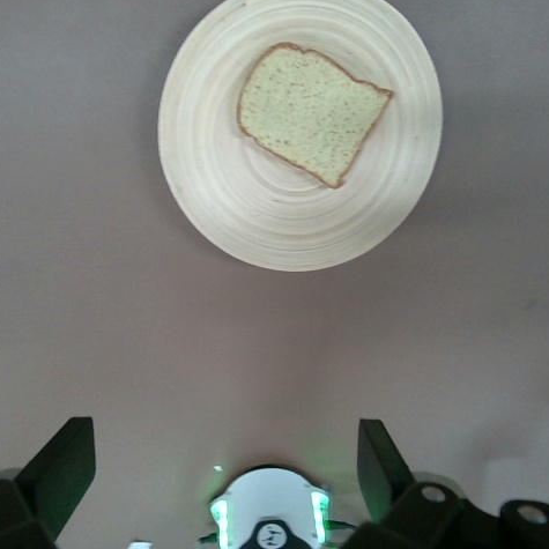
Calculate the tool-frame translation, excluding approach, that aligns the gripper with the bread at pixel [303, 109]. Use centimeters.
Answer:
6.2 to the right and 21.3 up
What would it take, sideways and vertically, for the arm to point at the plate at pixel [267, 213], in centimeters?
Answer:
2.5 to the right and 10.5 up
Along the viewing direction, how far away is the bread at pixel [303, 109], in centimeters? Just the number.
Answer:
47.7
